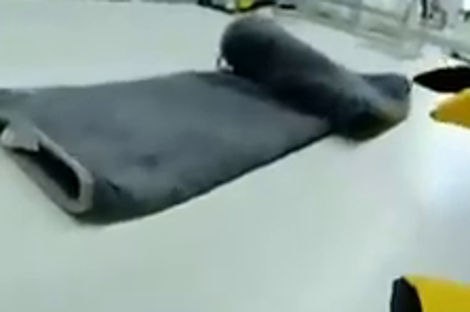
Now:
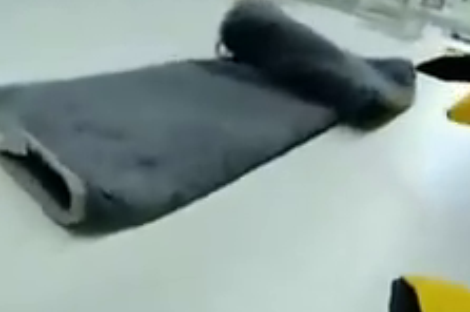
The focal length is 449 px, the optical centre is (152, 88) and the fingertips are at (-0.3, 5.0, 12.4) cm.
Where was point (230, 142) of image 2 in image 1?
[229, 146]
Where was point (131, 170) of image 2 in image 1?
[136, 166]
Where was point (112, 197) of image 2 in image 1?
[119, 188]
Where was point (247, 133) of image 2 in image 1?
[245, 139]
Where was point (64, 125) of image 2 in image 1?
[73, 125]
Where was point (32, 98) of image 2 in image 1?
[43, 101]
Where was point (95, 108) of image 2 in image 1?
[103, 112]
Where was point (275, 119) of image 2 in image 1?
[271, 127]
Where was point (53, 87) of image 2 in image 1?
[63, 92]
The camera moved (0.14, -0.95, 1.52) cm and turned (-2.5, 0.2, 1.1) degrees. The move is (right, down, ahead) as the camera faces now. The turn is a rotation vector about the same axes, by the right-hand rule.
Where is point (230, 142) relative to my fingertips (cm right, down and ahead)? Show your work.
Match in image 1: (229, 146)
Lens distortion: small
With the camera's turn undone = (229, 146) rotated by (2.5, -0.2, -1.1) degrees = (228, 125)
Parallax in y = 125 - 142 = -17 px
Pixels from centre = 125 - 88 = 37 px
Depth = (focal length * move down - pixels from centre * move ahead) / parallax = (449 * (-0.95) - 37 * 1.52) / (-17) = (-426.55 - 56.24) / (-17) = -482.79 / (-17) = 28.4 cm
Right of the camera = (x - centre x) * depth / focal length = (230 - 152) * 28.4 / 449 = 4.9 cm
Down from the camera = (y - centre y) * depth / focal length = (142 - 88) * 28.4 / 449 = 3.4 cm
Offset = (right, down, depth) - fingertips = (4.9, 3.4, 28.4) - (-0.3, 5.0, 12.4) = (5.2, -1.6, 16.0) cm
Between the fingers? no
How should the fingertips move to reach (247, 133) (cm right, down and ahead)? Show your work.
Match in image 1: (245, 139)
Lens distortion: small
With the camera's turn undone = (245, 139) rotated by (2.5, -0.2, -1.1) degrees = (244, 117)
Parallax in y = 117 - 133 = -16 px
Pixels from centre = 117 - 88 = 29 px
Depth = (focal length * move down - pixels from centre * move ahead) / parallax = (449 * (-0.95) - 29 * 1.52) / (-16) = (-426.55 - 44.08) / (-16) = -470.63 / (-16) = 29.4 cm
Right of the camera ~ 6.4 cm
Down from the camera ~ 3.0 cm
Offset = (right, down, depth) - fingertips = (6.4, 3.0, 29.4) - (-0.3, 5.0, 12.4) = (6.7, -2.0, 17.0) cm
Between the fingers? no
